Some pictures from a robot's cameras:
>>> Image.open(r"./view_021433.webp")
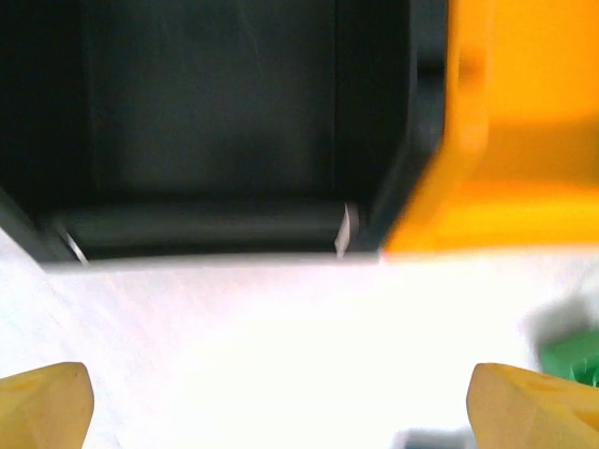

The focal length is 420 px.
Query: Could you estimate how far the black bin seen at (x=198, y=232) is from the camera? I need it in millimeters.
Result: ~137 mm
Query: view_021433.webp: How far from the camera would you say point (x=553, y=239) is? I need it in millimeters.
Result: ~161 mm
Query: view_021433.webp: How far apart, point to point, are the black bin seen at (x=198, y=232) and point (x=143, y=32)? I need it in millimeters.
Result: ~85 mm
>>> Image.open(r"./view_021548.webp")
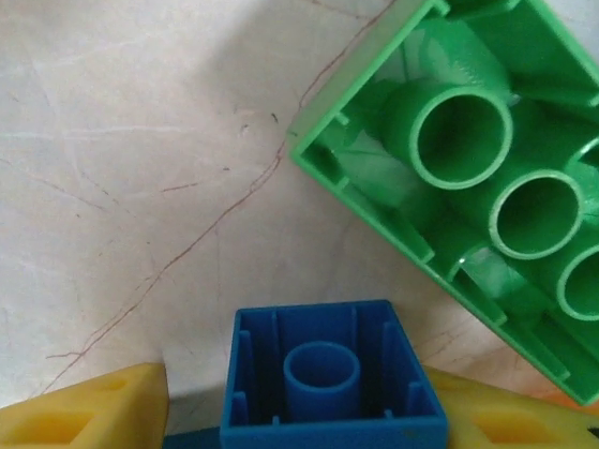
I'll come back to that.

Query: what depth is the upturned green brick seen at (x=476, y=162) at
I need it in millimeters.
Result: ~58 mm
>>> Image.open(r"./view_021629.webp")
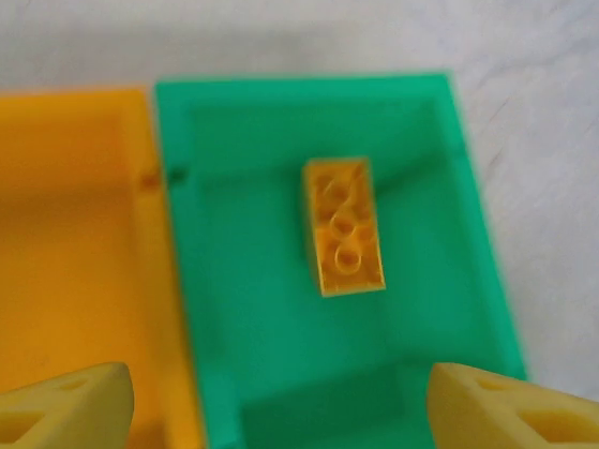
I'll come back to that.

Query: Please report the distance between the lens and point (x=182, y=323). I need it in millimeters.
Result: ~129 mm
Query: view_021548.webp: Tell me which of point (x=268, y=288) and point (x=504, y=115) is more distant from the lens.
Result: point (x=268, y=288)
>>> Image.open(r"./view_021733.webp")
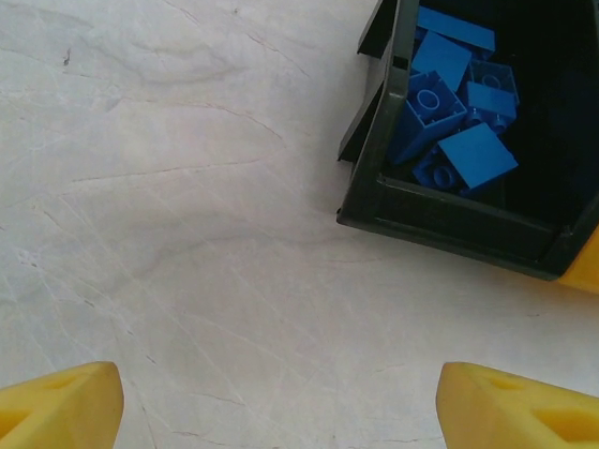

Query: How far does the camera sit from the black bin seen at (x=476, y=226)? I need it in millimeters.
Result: ~209 mm
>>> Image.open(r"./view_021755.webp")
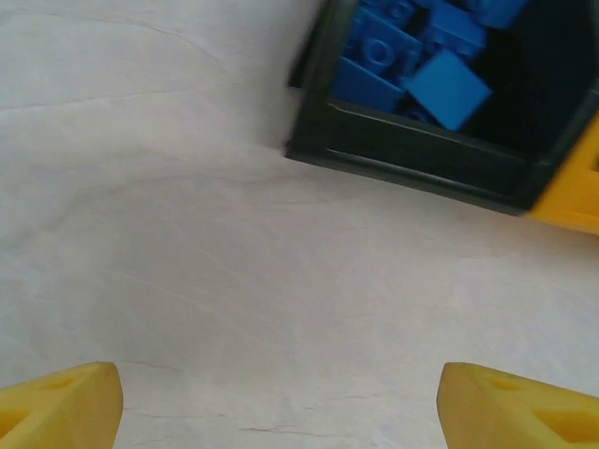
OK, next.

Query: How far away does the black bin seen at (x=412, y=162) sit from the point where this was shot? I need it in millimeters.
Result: ~182 mm
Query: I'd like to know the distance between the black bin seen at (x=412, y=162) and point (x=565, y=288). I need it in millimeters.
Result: ~126 mm
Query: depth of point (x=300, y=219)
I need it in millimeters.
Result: ~199 mm
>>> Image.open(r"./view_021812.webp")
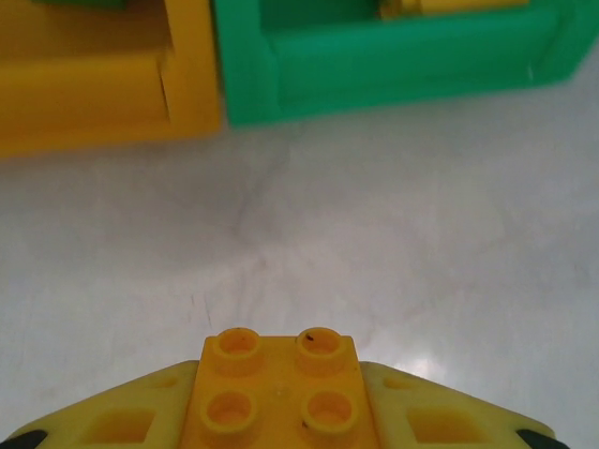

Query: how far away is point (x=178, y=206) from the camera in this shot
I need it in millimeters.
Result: ~160 mm
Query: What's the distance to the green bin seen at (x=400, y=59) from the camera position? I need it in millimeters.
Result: ~129 mm
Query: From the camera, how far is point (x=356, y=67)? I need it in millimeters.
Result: ~127 mm
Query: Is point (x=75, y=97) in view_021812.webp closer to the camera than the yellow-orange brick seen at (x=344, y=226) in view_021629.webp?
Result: yes
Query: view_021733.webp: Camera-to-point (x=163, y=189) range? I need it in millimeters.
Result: ~222 mm
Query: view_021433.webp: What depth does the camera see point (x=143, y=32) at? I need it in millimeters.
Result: ~159 mm
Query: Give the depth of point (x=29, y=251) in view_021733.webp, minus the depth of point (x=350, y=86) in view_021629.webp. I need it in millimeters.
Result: 31 mm
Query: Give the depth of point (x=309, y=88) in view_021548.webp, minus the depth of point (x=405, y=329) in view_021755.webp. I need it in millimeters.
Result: -127 mm
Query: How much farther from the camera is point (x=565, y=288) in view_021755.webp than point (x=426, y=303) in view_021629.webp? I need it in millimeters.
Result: 39 mm
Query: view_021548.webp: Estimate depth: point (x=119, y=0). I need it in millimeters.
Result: ~64 mm
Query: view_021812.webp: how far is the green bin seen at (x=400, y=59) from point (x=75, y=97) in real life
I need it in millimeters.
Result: ~95 mm
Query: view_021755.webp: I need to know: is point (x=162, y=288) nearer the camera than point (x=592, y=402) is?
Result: no
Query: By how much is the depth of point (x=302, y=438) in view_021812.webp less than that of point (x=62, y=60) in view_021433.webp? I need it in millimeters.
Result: 71 mm
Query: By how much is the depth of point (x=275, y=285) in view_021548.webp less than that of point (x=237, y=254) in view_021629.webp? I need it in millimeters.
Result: 128 mm
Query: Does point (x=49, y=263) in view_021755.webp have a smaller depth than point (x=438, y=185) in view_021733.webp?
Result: yes
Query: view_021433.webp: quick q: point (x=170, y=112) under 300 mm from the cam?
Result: yes
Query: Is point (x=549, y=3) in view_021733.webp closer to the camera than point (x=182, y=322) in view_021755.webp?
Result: no
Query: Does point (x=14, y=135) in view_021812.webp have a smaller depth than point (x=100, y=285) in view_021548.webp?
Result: no
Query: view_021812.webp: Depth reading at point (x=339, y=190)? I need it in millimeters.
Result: ~171 mm
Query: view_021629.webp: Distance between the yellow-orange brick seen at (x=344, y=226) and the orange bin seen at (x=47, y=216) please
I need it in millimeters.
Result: ~140 mm
